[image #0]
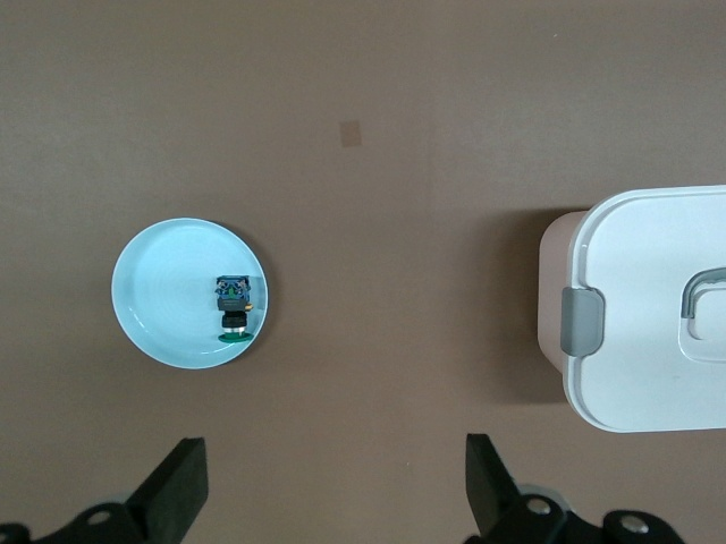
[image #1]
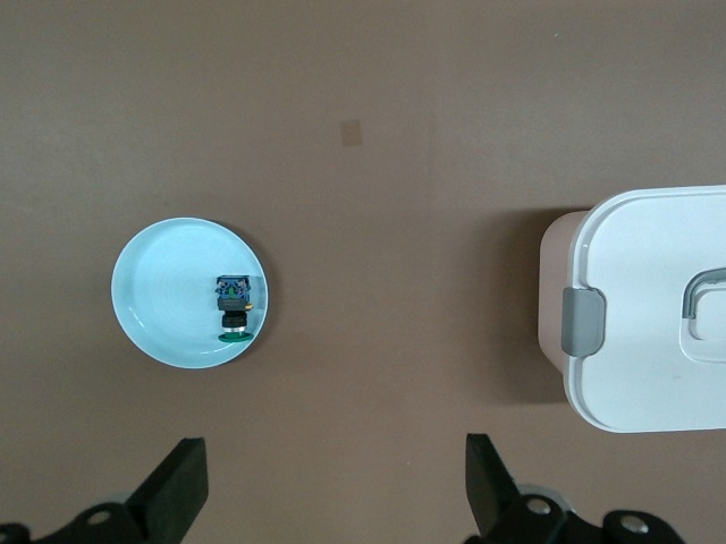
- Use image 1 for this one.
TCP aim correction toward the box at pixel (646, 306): right by 267 millimetres, up by 14 millimetres
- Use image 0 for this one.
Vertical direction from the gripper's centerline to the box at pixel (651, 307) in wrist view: up
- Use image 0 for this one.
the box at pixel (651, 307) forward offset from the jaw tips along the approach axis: 240 millimetres
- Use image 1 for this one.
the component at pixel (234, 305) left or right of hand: left
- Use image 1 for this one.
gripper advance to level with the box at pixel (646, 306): 238 millimetres
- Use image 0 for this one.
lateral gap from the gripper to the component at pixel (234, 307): left by 145 millimetres
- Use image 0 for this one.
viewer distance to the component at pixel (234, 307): 515 millimetres
